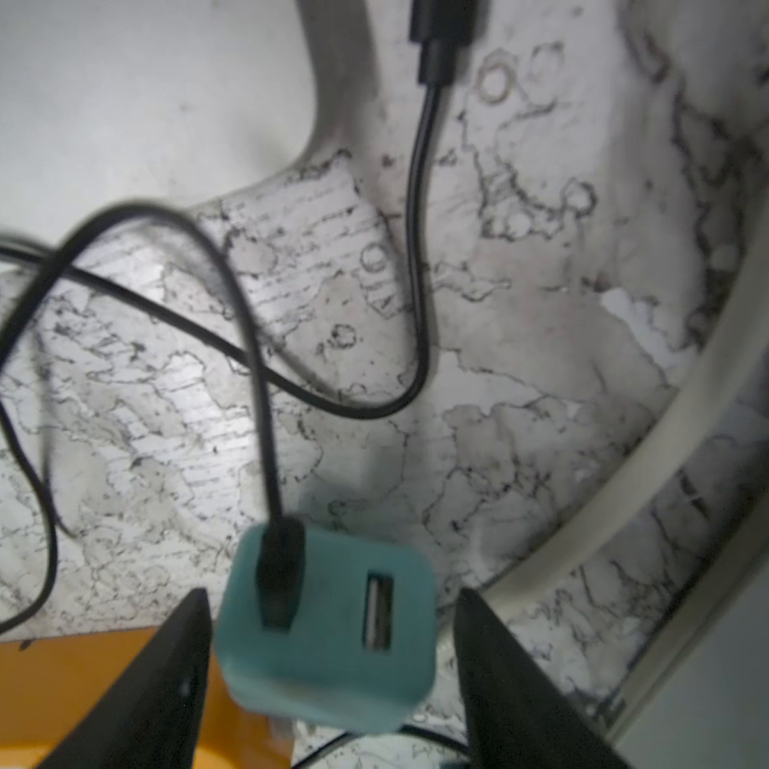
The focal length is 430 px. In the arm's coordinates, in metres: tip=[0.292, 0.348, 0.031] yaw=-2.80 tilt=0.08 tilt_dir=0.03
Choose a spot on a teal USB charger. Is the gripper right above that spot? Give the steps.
Teal USB charger: at (334, 667)
Going straight down, the gripper lands at: (337, 619)
Offset right in the image ≈ 0.000 m
Offset up in the image ≈ 0.002 m
Image right, in the arm's axes = (cos(yaw), sin(yaw)) = (cos(-2.80), sin(-2.80)) = (-0.942, -0.335)
Image up, in the arm's axes = (-sin(yaw), cos(yaw)) = (0.335, -0.942)
Move = offset right × image right + offset up × image up = 0.000 × (-0.942, -0.335) + 0.002 × (0.335, -0.942) = (0.001, -0.002) m
Target = tip + move = (0.292, 0.348) + (0.001, -0.002) = (0.293, 0.346) m
Length of the move = √(0.001² + (-0.002)²) = 0.002 m
Lined up (within 0.02 m)? 0.002 < 0.02, so yes
